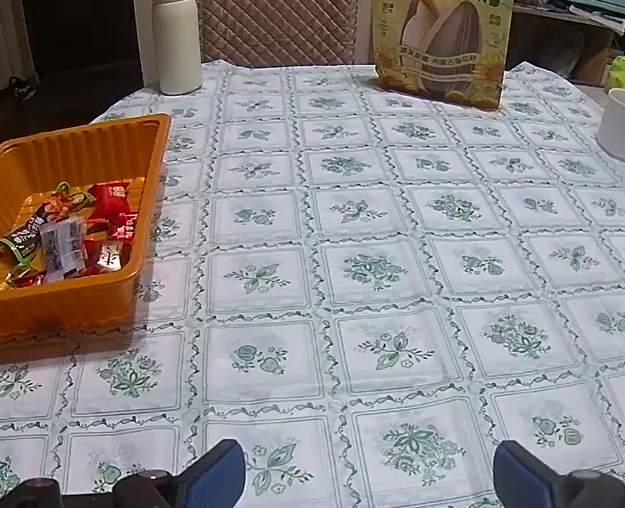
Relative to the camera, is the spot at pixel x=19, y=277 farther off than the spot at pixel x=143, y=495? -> yep
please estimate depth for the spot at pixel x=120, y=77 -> 282.6 cm
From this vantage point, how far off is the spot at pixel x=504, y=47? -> 64.7 cm
